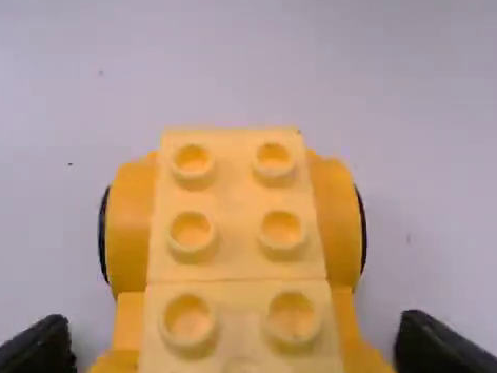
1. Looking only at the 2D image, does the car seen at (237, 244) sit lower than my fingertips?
no
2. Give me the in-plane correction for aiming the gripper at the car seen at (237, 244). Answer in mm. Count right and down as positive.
0, -30
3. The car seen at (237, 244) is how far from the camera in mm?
76
